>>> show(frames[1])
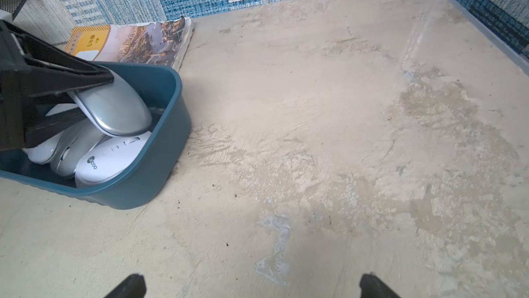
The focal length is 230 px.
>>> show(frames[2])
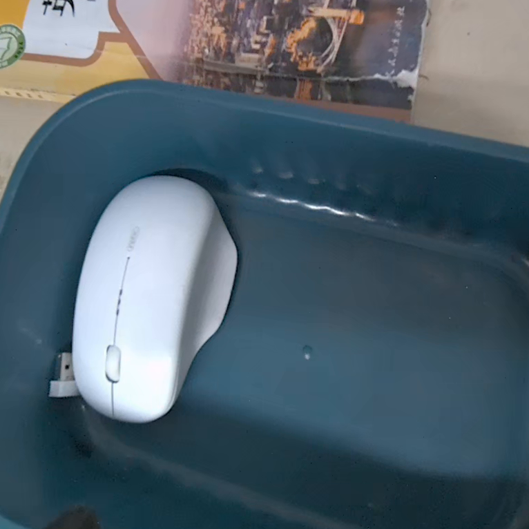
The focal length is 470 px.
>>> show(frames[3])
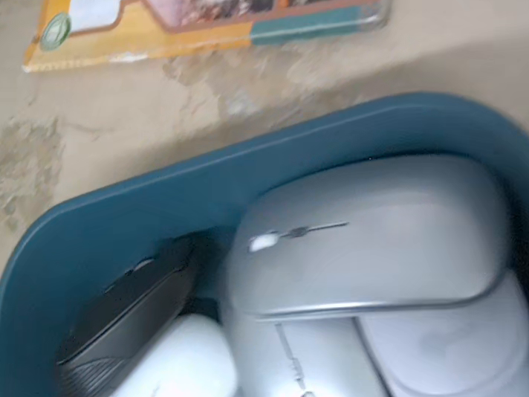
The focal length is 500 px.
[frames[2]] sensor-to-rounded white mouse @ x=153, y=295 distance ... 21.0 cm
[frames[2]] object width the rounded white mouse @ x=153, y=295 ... 6.7 cm
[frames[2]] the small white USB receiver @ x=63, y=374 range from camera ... 22.1 cm
